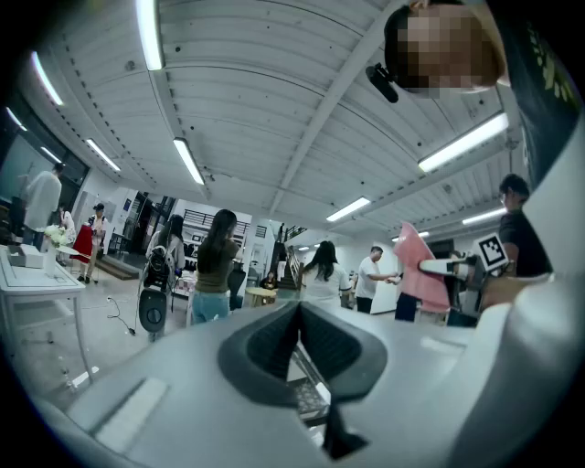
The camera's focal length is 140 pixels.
Tell me the distance from the viewpoint to the spot at column 256, row 169.
(A) 2.42 m
(B) 1.34 m
(C) 4.37 m
Answer:
(A)
camera-to-spot at column 183, row 276 minus camera-to-spot at column 345, row 279?
(A) 0.90 m
(B) 0.52 m
Answer:
(B)
The spot at column 385, row 187 is how far from the camera?
(A) 1.06 m
(B) 2.32 m
Answer:
(B)
